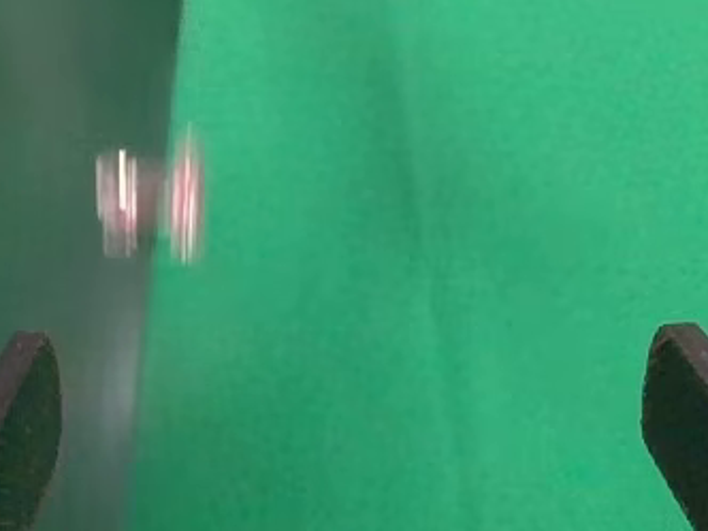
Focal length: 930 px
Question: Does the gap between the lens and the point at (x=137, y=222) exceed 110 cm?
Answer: No.

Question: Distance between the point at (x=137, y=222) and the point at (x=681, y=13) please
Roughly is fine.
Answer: 41 cm.

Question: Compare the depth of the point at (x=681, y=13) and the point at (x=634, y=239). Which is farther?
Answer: The point at (x=681, y=13).

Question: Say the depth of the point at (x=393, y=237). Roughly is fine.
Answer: 55 cm.

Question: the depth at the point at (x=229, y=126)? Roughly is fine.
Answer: 59 cm.

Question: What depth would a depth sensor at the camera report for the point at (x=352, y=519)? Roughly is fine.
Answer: 45 cm.

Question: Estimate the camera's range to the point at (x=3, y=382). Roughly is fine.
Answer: 12 cm.

